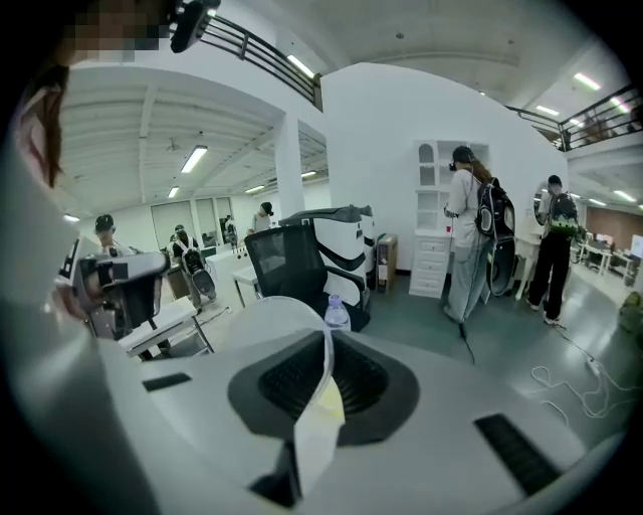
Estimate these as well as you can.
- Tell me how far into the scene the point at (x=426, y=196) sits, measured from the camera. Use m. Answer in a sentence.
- From the viewpoint of this photo, the point at (x=426, y=196) is 1.60m away.
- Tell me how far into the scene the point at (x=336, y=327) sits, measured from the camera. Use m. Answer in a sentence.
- From the viewpoint of this photo, the point at (x=336, y=327) is 0.35m away.
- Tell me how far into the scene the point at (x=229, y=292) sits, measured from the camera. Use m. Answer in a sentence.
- From the viewpoint of this photo, the point at (x=229, y=292) is 2.58m away.
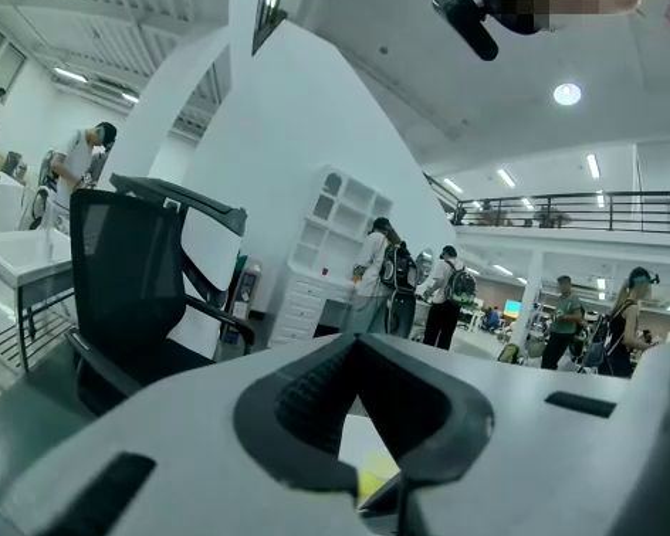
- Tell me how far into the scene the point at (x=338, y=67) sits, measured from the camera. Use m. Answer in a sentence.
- From the viewpoint of this photo, the point at (x=338, y=67) is 2.01m away.
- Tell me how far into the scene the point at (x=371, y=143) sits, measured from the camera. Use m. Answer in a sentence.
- From the viewpoint of this photo, the point at (x=371, y=143) is 2.39m away.
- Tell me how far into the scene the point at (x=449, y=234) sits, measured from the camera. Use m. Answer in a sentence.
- From the viewpoint of this photo, the point at (x=449, y=234) is 3.23m away.
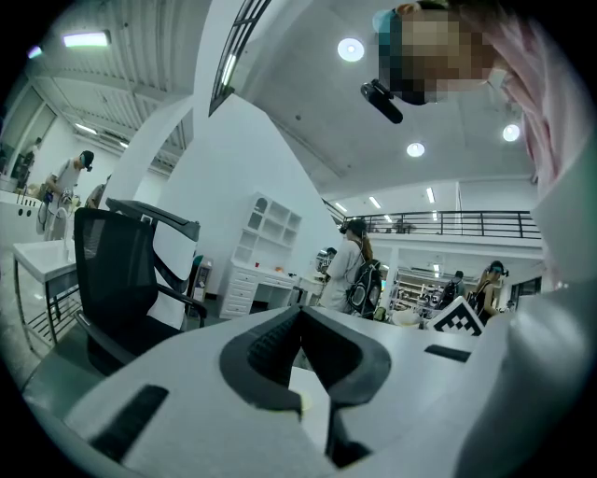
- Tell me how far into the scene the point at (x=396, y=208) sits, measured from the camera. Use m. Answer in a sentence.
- From the viewpoint of this photo, the point at (x=396, y=208) is 6.11m away.
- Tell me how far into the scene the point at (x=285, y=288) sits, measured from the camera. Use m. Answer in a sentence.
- From the viewpoint of this photo, the point at (x=285, y=288) is 2.27m away.
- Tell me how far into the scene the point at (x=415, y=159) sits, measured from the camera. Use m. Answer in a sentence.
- From the viewpoint of this photo, the point at (x=415, y=159) is 3.85m away.
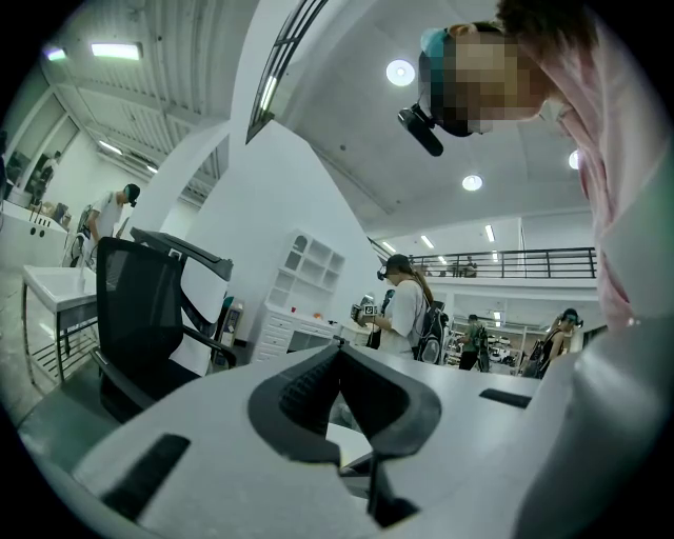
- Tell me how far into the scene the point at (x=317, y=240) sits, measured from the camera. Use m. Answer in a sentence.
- From the viewpoint of this photo, the point at (x=317, y=240) is 2.38m away.
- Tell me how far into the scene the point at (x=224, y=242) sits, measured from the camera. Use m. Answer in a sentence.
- From the viewpoint of this photo, the point at (x=224, y=242) is 1.85m away.
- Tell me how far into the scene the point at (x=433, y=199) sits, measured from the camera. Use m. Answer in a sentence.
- From the viewpoint of this photo, the point at (x=433, y=199) is 5.15m away.
